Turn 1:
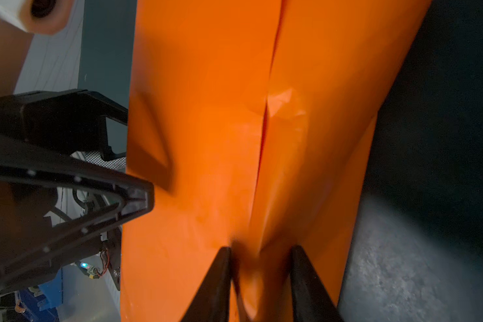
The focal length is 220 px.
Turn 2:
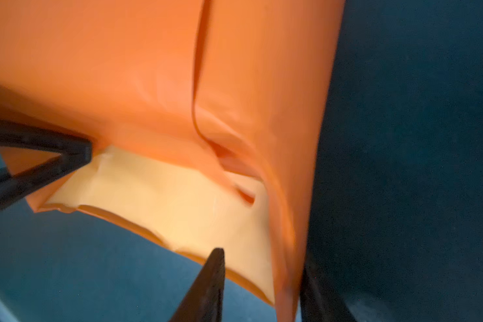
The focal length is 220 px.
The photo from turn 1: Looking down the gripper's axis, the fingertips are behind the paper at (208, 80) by 0.030 meters.
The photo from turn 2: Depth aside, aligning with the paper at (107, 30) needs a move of 0.054 meters to the left and 0.083 meters up.
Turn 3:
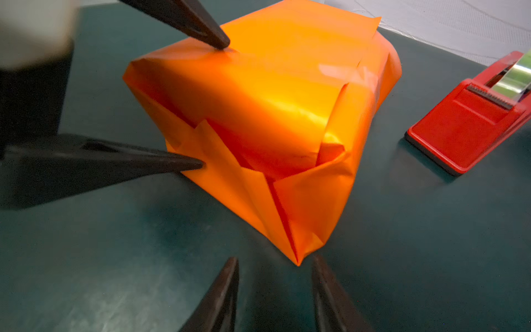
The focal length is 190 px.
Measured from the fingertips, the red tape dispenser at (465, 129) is 0.199 meters away.
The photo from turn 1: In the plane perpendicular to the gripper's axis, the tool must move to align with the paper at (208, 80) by 0.019 meters to the left and 0.065 meters up.
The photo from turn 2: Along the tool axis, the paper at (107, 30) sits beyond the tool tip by 0.026 meters.
